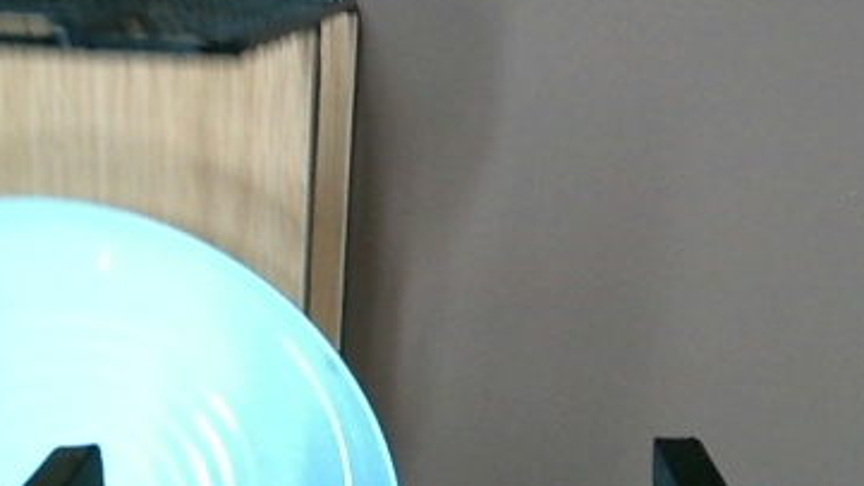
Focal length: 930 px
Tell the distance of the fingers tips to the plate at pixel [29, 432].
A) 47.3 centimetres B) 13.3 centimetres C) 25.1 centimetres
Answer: B)
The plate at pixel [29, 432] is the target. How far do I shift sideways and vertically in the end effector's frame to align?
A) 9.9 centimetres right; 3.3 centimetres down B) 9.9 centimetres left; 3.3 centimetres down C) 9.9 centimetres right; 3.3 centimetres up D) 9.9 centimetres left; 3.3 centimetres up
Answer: B)
